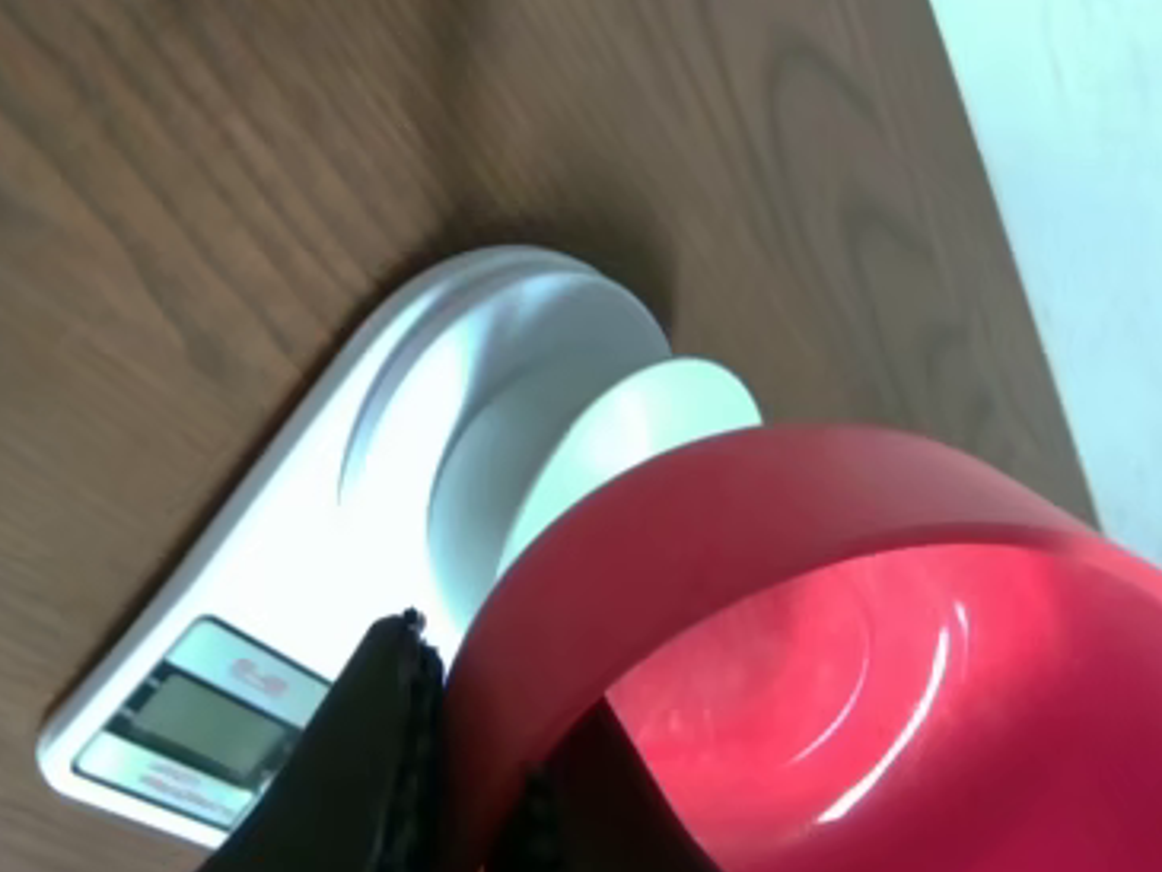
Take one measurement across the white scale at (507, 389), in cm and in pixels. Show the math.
True span ≈ 22.3 cm
Edge pixels: (46, 772), (642, 305)
Span in the image = √((642 − 46)² + (772 − 305)²) = 757 px
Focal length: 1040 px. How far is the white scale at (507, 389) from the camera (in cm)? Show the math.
Distance from the camera = focal length × true span / span in the image = 1040 × 22.3 / 757 = 30.6 cm
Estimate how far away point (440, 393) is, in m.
0.301
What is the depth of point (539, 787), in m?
0.066
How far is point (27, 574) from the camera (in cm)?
27.3
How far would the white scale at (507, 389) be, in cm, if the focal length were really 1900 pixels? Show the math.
Distance from the camera = focal length × true span / span in the image = 1900 × 22.3 / 757 = 56.0 cm
